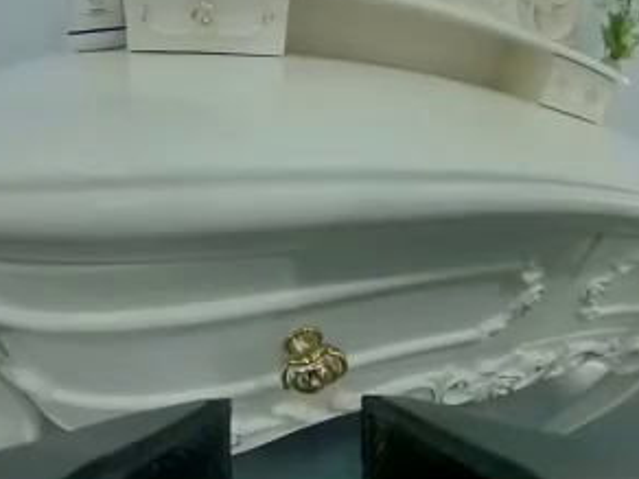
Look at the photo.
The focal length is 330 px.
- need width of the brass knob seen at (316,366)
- 29 millimetres
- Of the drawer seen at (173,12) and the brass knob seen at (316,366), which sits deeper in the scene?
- the drawer
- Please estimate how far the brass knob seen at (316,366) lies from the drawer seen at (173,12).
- 348 millimetres
